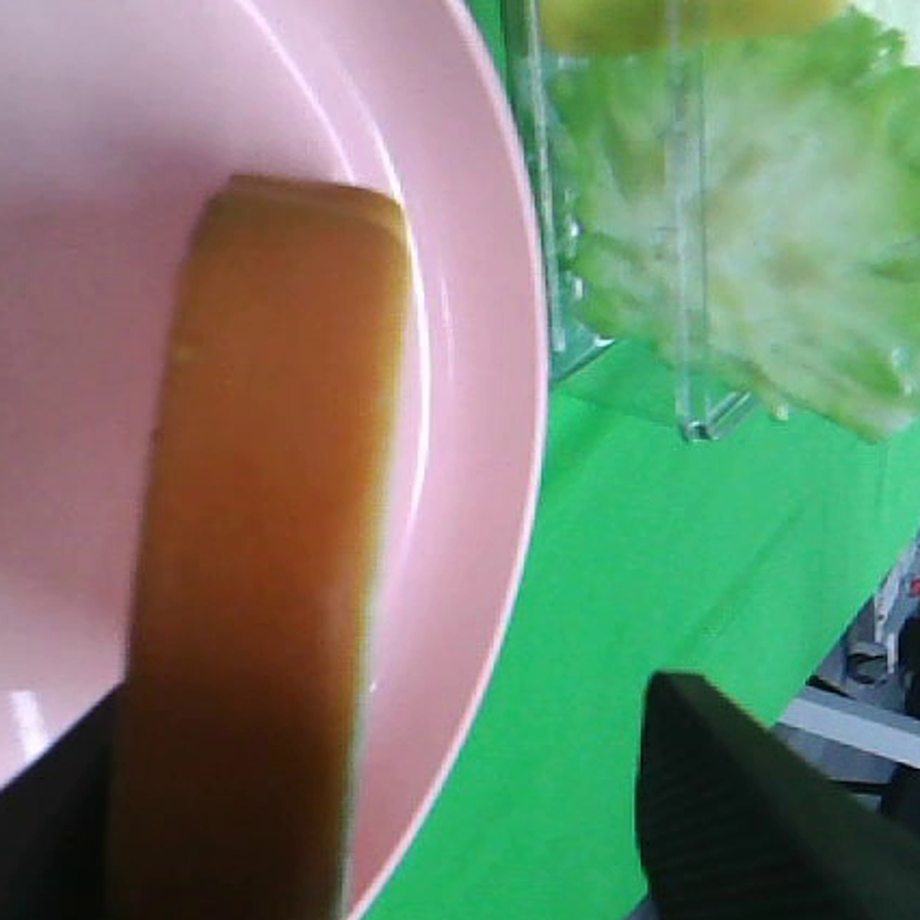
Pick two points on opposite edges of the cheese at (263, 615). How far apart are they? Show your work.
Actual size ≈ 1.6 cm
Edge pixels: (134, 601), (367, 627)
Apparent size = √((367 - 134)² + (627 - 601)²) = 234 px
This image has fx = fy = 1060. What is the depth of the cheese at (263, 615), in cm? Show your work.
Depth = focal length · actual size / apparent size = 1060 · 1.6 / 234 = 7.2 cm
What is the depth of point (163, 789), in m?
0.076
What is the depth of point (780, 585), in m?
0.480
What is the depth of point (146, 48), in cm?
16.9
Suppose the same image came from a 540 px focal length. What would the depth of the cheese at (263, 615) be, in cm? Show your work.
Depth = focal length · actual size / apparent size = 540 · 1.6 / 234 = 3.7 cm
